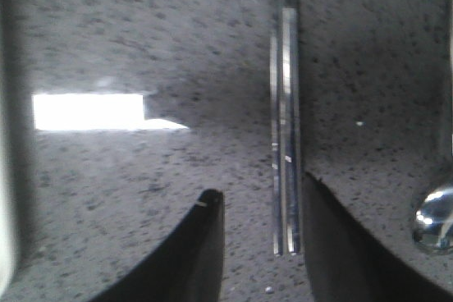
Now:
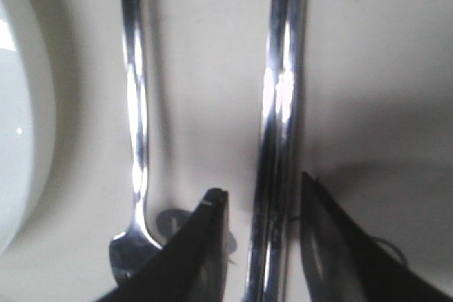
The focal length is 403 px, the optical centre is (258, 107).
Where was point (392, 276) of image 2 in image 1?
on the gripper
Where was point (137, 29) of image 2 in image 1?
out of view
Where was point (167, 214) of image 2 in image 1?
out of view
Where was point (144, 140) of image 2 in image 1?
out of view
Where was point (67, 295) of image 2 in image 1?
out of view
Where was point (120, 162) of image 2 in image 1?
out of view
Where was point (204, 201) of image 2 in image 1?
on the gripper
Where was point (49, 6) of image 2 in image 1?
out of view
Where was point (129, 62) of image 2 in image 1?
out of view
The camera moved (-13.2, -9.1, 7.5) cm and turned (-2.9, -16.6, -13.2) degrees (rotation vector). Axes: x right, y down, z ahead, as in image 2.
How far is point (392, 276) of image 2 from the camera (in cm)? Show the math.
In image 1: it moves with the camera, so can't triangulate
Depth ≈ 7.1 cm
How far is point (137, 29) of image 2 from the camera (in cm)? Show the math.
In image 1: out of view, so can't triangulate
Depth ≈ 13.3 cm
